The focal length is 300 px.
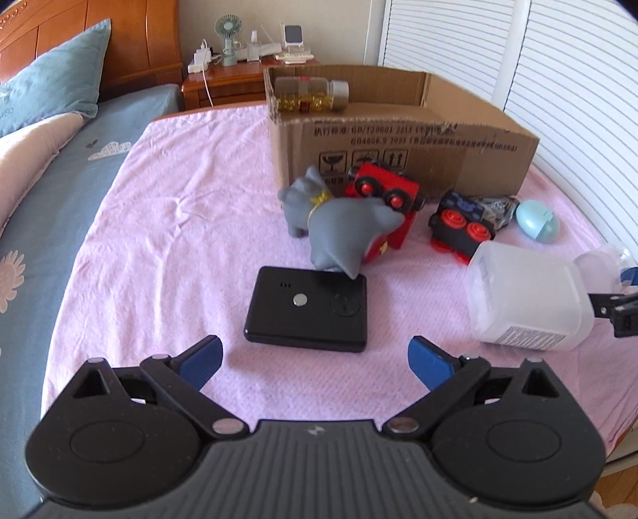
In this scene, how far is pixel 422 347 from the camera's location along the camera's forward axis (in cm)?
12.2

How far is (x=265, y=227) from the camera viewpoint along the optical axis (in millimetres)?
221

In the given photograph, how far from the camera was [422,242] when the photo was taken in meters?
0.218

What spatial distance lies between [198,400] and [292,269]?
0.122 m

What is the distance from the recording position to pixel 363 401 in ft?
0.463

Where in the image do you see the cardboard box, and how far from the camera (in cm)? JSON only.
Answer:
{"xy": [403, 135], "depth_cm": 19.3}

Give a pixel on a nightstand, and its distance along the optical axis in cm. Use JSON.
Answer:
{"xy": [227, 76], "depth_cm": 75.3}

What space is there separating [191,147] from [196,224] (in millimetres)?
146

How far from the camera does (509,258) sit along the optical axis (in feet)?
0.498

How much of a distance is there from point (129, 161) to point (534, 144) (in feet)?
1.452

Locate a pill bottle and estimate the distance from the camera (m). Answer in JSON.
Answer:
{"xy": [311, 93], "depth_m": 0.327}

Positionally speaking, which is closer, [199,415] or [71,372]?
[199,415]

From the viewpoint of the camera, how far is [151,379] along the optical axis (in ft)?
0.250

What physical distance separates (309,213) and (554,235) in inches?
9.58

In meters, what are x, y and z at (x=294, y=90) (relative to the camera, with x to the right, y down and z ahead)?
(-0.025, -0.222, 0.323)

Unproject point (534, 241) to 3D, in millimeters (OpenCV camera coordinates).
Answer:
(212, -25, 228)

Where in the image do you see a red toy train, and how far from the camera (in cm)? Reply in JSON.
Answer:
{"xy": [382, 196], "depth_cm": 18.7}

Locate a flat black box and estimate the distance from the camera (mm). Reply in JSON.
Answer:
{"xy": [307, 315], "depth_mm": 164}

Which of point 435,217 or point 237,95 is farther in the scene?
point 237,95

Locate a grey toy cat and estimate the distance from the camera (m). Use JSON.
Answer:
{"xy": [339, 223], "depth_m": 0.170}

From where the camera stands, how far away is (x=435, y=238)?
0.213m

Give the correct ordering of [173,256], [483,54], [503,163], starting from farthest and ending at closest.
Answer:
[483,54] > [503,163] > [173,256]

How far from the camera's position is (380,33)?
100.2 centimetres
